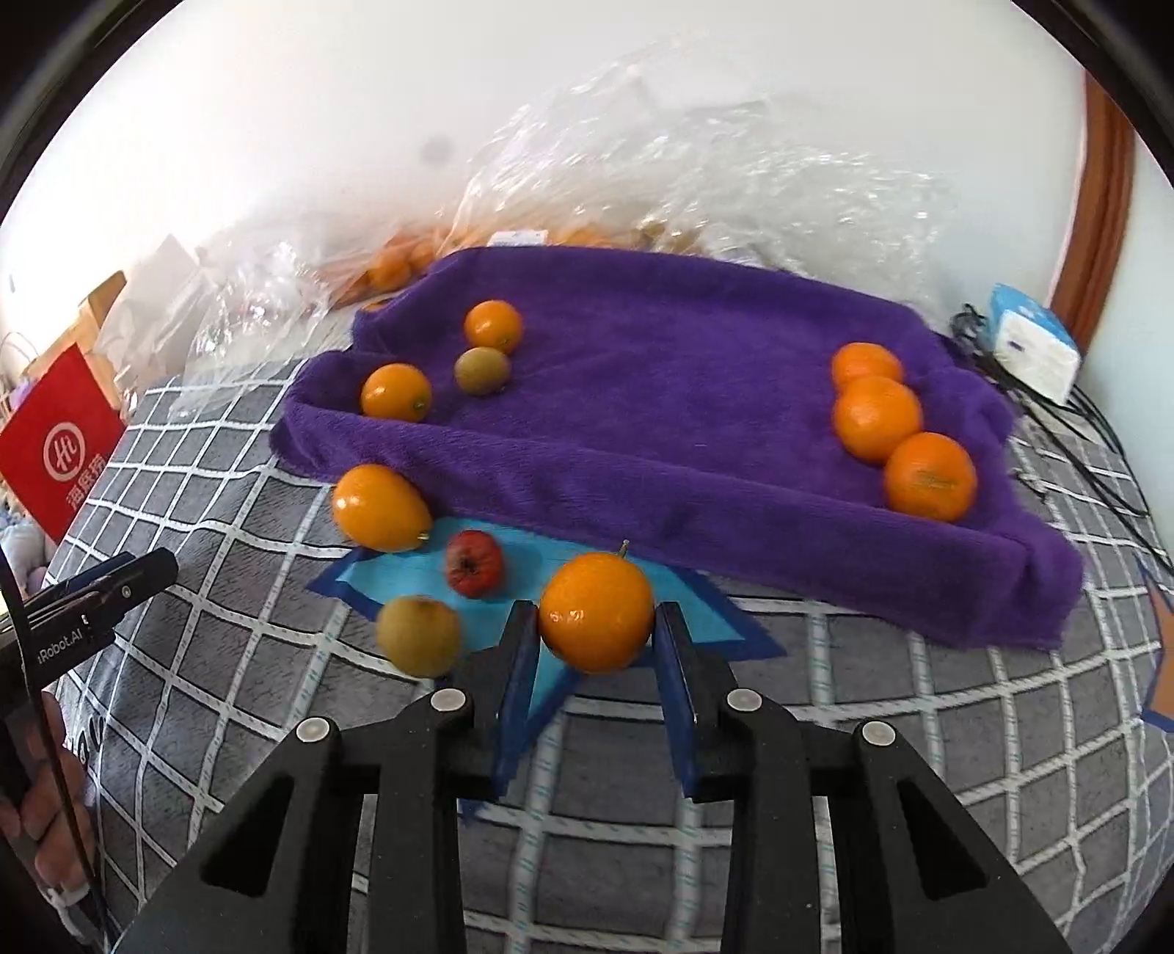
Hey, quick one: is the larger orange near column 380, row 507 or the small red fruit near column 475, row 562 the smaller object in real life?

the small red fruit

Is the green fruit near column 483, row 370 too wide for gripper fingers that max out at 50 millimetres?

no

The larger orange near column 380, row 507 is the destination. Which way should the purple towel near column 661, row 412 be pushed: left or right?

left

